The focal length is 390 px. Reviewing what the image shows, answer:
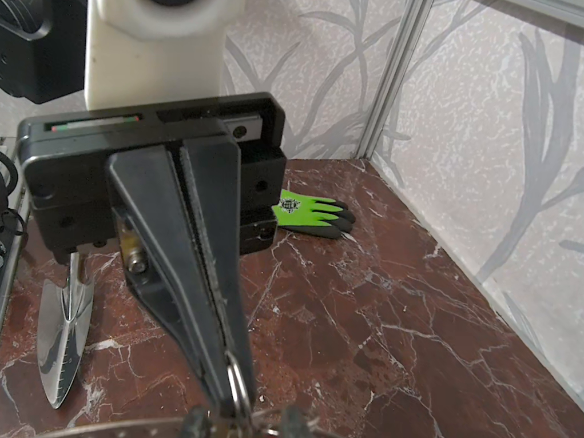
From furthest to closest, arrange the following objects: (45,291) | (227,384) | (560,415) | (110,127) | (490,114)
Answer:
1. (490,114)
2. (560,415)
3. (45,291)
4. (110,127)
5. (227,384)

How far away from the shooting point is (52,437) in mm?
91

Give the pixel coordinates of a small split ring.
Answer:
(237, 378)

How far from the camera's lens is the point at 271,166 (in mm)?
171

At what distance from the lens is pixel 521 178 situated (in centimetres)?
66.7

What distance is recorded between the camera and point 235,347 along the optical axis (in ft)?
0.35

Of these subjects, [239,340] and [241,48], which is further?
[241,48]

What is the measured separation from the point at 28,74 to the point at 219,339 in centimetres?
18.0

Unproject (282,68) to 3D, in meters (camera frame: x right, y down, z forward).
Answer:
(-0.026, -0.296, 0.803)

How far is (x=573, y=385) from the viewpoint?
0.61 m

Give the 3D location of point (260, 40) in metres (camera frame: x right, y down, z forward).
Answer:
(-0.067, -0.332, 0.752)

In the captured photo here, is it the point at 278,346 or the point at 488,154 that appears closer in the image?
the point at 278,346

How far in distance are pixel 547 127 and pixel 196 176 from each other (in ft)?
2.15

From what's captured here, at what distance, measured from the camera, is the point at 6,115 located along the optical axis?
0.67 meters

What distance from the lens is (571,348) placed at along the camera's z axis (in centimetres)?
61.7

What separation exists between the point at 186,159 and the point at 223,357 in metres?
0.06

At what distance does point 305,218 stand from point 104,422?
1.398 ft

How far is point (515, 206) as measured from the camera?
2.227 feet
